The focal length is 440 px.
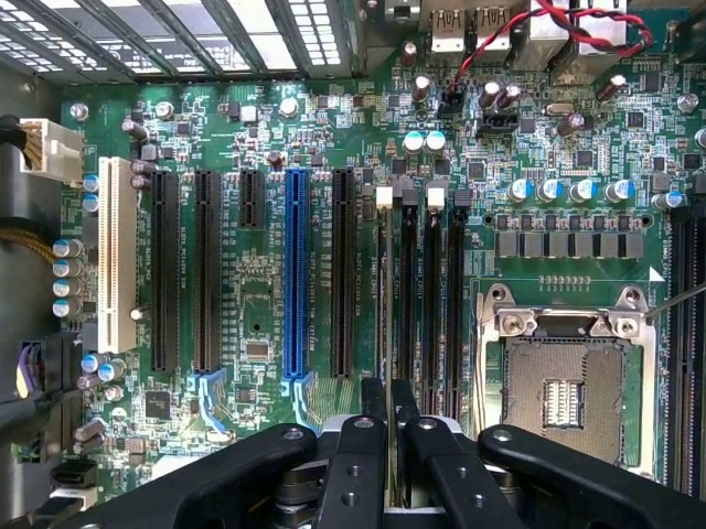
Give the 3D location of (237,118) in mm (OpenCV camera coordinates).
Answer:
(-53, -70, 199)

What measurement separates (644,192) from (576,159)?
0.106ft

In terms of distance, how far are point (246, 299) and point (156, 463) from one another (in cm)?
9.0

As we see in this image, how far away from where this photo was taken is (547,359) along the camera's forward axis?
0.615 ft

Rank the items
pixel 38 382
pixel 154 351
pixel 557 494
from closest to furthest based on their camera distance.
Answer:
pixel 557 494 → pixel 38 382 → pixel 154 351

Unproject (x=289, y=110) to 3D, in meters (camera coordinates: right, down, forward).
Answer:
(-0.028, -0.072, 0.196)

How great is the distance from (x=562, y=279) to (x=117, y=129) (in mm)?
214

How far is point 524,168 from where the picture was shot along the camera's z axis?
7.45 inches

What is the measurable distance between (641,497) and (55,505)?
23.3 centimetres

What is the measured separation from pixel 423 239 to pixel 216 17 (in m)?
0.12

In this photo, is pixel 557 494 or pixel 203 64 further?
pixel 203 64

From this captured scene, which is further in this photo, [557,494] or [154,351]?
[154,351]

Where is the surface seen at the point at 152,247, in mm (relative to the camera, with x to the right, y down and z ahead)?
(-89, -10, 193)

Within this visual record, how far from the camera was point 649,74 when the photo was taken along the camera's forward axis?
0.605ft

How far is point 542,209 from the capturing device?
18.9 centimetres

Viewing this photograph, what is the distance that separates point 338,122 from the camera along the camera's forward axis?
0.20 m

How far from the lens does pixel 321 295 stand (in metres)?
0.20

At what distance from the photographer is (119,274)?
19.0 cm

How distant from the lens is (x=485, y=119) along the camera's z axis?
18.4 cm

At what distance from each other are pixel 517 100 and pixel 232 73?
0.13 meters

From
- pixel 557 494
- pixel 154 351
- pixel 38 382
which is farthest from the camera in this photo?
pixel 154 351

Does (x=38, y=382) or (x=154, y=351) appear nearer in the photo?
(x=38, y=382)

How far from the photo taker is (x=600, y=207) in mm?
187
